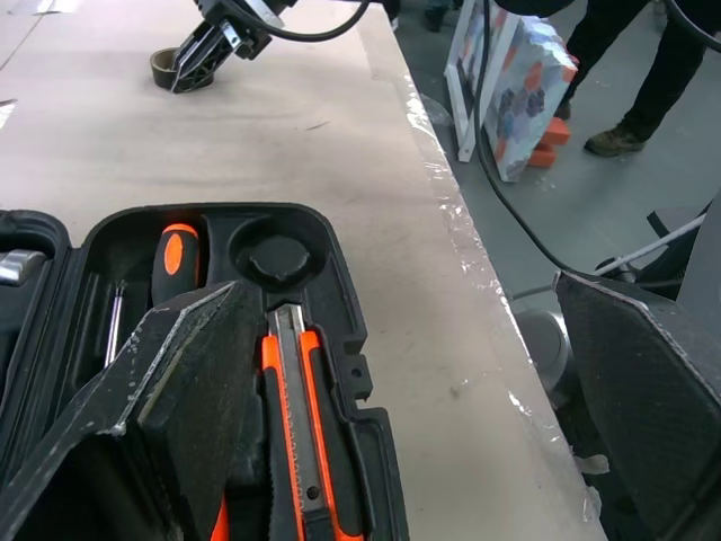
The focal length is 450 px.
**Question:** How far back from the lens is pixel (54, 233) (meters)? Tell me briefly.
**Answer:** Somewhere near 0.223 meters.

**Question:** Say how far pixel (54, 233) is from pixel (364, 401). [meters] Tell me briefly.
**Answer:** 0.176 meters

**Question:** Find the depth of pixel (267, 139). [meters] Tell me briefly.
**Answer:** Somewhere near 0.325 meters.

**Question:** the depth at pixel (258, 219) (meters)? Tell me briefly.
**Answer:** About 0.258 meters.

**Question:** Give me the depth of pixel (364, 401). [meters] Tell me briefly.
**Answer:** Looks like 0.207 meters.

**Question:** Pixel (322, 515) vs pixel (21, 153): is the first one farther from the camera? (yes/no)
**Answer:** No.

